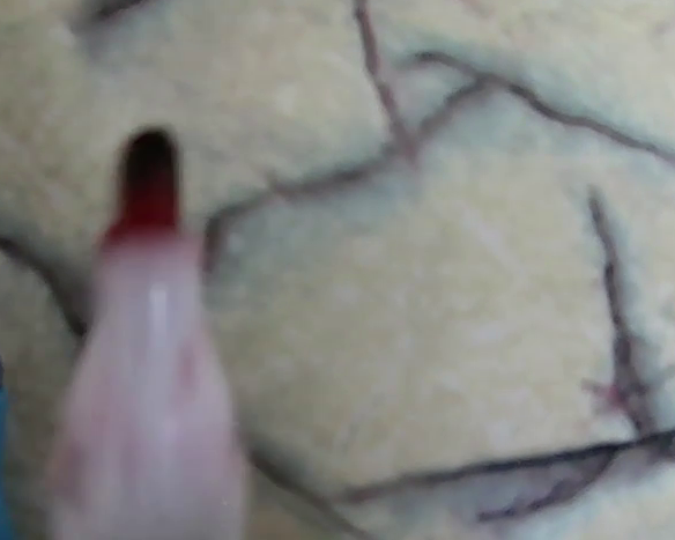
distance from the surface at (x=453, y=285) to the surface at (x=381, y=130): 2.0 centimetres
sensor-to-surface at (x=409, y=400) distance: 9.1 centimetres
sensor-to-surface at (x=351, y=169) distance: 8.9 centimetres
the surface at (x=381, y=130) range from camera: 8.9 centimetres
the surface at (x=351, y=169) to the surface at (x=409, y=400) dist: 2.8 centimetres
